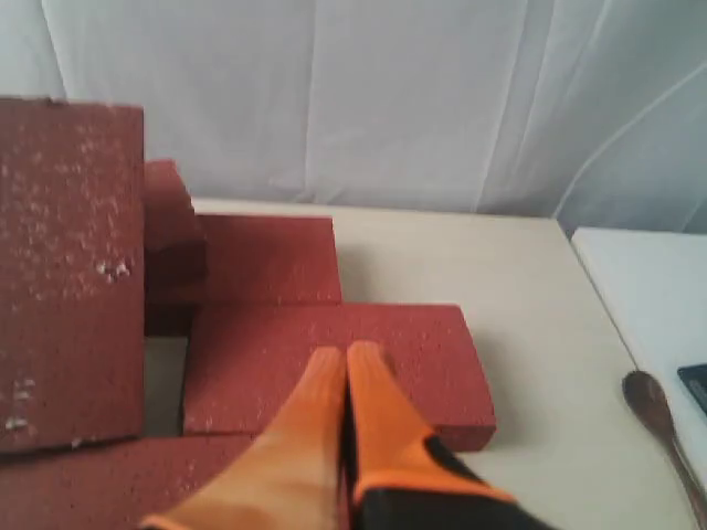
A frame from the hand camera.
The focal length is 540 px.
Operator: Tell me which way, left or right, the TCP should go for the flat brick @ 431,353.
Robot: right
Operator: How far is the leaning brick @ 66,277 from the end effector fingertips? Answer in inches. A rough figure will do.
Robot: roughly 12 inches
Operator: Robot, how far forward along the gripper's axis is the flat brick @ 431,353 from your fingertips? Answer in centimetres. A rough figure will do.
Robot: roughly 29 centimetres
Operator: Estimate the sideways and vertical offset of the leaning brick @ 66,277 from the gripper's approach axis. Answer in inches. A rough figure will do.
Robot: left: 7 inches and down: 3 inches
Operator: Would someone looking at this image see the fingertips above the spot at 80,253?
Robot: no
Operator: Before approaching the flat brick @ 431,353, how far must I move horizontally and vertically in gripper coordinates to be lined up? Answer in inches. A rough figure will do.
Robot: right: 3 inches and down: 7 inches
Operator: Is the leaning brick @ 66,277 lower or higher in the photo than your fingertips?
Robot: higher
